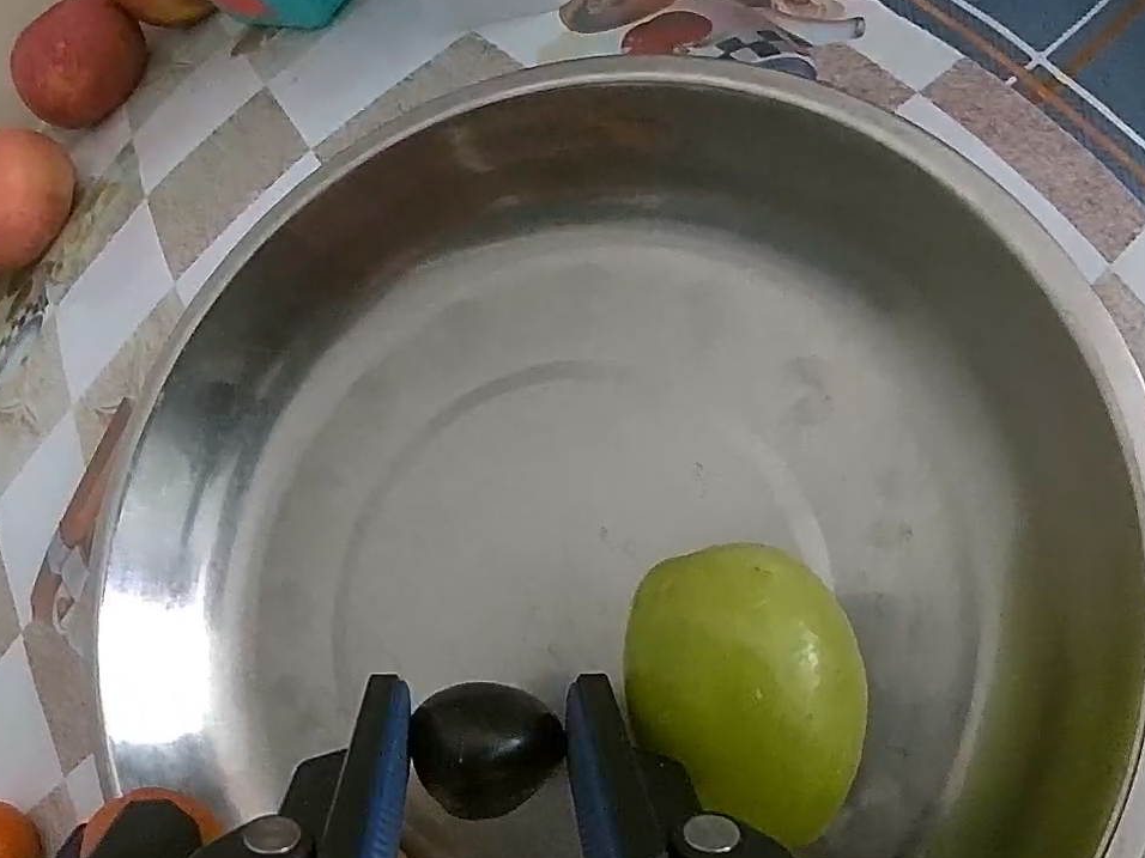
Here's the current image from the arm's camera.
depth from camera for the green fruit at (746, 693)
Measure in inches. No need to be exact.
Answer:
About 4 in from the camera.
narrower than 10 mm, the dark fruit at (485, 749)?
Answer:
No
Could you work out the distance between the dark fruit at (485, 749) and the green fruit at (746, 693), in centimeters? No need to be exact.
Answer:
Estimated: 4 cm.
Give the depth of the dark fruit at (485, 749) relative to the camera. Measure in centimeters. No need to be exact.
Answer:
I'd estimate 11 cm.
